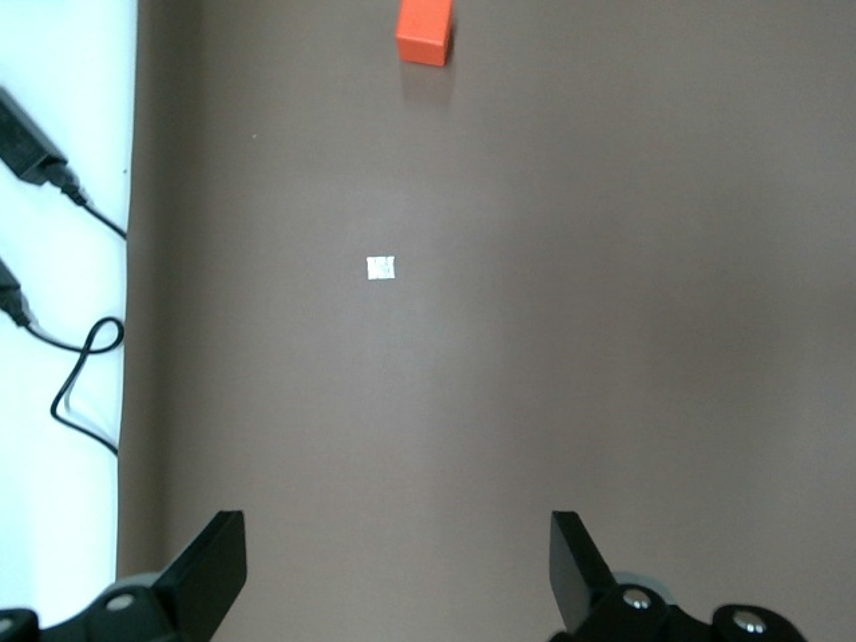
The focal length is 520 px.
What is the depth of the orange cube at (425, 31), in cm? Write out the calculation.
Physical span ≈ 5.4 cm
Edges: (396, 30), (451, 33)
Span in the image = √((451 − 396)² + (33 − 30)²) = 55 px
Depth = focal length × physical span / span in the image = 520 × 5.4 / 55 = 51.1 cm
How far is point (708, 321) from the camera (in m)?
0.564
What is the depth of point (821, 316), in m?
0.562
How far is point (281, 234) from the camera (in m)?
0.568
